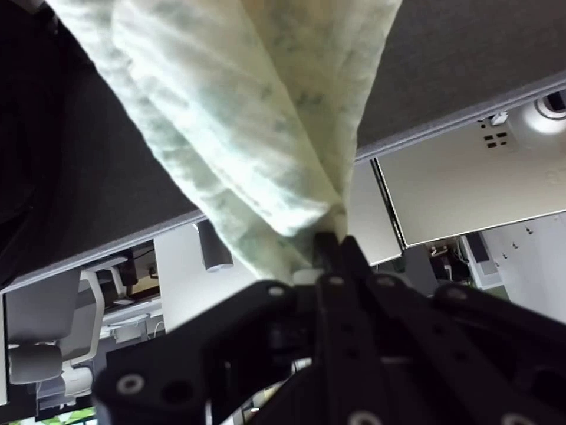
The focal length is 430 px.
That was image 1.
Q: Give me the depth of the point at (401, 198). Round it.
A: Roughly 31 inches
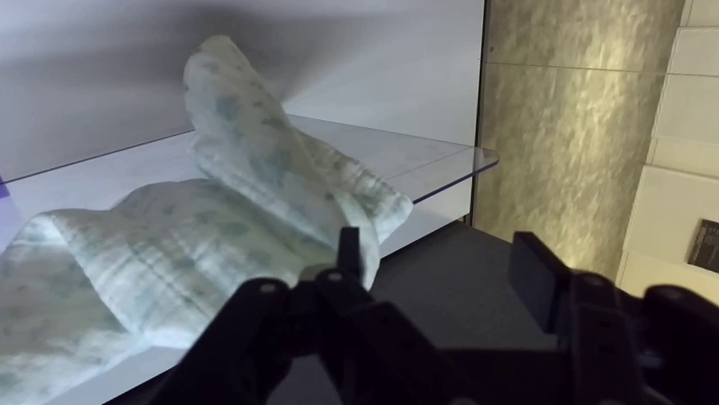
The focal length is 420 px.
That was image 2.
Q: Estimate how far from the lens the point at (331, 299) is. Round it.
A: Roughly 4 inches
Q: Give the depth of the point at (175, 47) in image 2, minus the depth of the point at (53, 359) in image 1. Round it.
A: -19 inches
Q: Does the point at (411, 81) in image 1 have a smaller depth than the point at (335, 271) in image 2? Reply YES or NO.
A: NO
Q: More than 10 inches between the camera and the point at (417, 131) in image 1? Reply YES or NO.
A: YES
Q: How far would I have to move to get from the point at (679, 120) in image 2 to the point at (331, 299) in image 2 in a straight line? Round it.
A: Roughly 205 inches
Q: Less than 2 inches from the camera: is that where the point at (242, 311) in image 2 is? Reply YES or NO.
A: NO
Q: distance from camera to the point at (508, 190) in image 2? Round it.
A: Roughly 110 inches
